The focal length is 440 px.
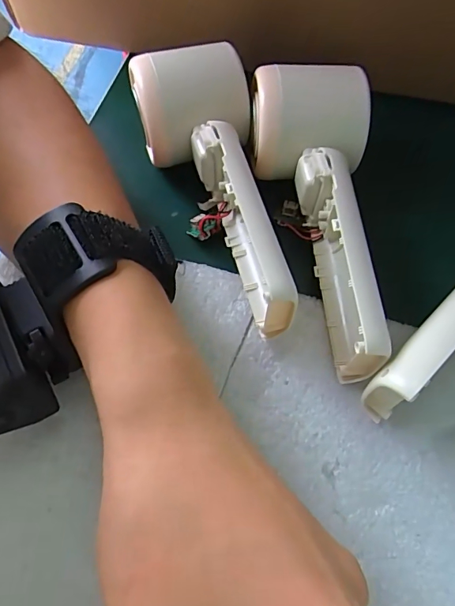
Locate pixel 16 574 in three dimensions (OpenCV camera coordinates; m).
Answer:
(-0.081, 0.104, 0.169)

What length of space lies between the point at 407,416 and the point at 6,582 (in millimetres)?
173

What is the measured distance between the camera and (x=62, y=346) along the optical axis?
0.18 m

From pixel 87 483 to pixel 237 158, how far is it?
0.15 metres

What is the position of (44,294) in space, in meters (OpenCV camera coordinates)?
(-0.064, -0.003, 0.155)

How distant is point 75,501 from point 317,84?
22.4 centimetres

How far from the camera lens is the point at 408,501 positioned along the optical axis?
179 millimetres

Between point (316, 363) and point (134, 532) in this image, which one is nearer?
point (134, 532)

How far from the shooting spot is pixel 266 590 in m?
0.11

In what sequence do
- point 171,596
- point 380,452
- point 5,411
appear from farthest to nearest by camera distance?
point 380,452
point 5,411
point 171,596

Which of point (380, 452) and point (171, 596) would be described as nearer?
point (171, 596)

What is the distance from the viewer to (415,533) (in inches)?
6.86

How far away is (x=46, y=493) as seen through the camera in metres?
0.18

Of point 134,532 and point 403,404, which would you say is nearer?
point 134,532

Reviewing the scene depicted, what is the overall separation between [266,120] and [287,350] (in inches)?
4.65

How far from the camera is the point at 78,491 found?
0.599 feet

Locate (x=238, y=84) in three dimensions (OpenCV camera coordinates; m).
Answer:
(0.006, -0.113, 0.227)

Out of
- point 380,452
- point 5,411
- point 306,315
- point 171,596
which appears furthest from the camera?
point 306,315

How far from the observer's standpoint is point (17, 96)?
19.6 centimetres

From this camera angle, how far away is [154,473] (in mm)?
121

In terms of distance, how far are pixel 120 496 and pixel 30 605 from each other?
0.290ft

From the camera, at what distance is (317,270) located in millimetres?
222

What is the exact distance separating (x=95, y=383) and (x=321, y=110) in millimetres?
172
